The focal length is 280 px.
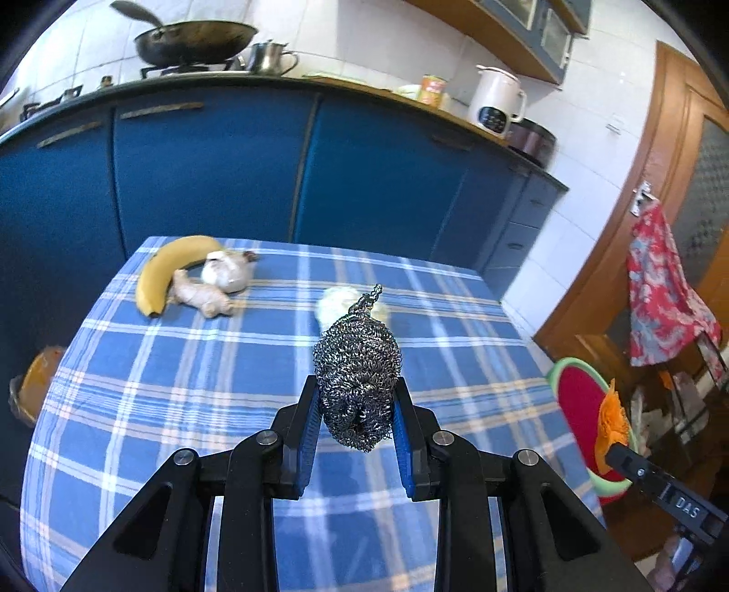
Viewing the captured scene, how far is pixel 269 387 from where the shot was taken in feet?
0.713

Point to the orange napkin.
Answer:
(613,419)

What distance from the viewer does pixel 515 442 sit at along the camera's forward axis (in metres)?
0.223

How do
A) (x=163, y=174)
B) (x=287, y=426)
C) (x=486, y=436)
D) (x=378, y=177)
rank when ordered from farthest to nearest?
1. (x=378, y=177)
2. (x=163, y=174)
3. (x=486, y=436)
4. (x=287, y=426)

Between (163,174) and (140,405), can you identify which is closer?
(140,405)

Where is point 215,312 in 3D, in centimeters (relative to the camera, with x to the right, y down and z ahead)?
(-13.9, 0.2, 25.0)

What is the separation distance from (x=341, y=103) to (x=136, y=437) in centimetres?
59.4

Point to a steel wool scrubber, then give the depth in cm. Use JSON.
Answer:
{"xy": [358, 378], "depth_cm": 10.5}

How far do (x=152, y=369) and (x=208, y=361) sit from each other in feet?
0.180

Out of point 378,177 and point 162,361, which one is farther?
point 378,177

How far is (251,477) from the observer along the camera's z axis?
0.198 feet

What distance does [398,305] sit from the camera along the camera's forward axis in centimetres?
33.7

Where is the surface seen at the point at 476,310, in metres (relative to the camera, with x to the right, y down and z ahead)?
(0.168, -0.001, 0.375)

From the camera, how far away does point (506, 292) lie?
1.439m

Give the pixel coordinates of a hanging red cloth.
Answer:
(661, 296)

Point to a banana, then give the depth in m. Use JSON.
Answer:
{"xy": [169, 269], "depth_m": 0.257}

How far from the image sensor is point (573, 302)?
42.13 inches

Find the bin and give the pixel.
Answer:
[579,405]

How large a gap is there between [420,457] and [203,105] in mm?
541

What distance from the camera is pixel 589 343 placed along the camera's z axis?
3.334ft

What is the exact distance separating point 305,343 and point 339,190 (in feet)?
1.435

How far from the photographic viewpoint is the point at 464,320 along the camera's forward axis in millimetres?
347

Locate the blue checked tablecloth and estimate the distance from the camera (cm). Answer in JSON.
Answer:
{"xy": [182, 387], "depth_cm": 19.2}
